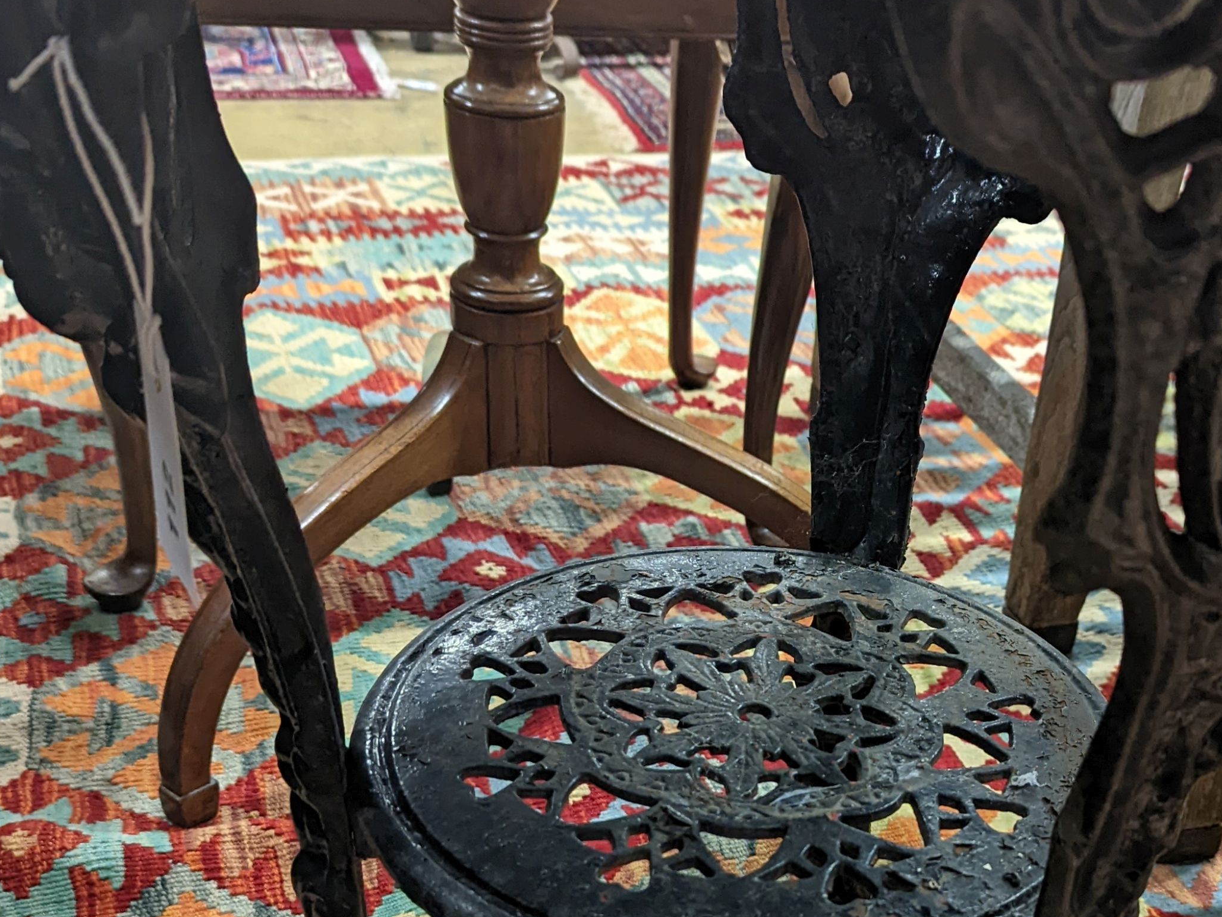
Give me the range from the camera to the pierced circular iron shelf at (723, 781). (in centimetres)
Around 91.5 centimeters.

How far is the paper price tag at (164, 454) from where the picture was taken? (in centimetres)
Around 70.0 centimeters.

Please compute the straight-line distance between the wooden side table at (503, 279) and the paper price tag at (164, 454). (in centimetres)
Around 73.7 centimeters.

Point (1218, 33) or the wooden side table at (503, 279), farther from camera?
The wooden side table at (503, 279).

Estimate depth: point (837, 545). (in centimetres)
Around 111.6 centimeters.

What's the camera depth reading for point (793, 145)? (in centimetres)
Around 99.4 centimeters.

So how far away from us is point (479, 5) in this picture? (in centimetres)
Around 131.2 centimeters.

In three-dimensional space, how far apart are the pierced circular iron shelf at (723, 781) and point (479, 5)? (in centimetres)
Around 62.3 centimeters.

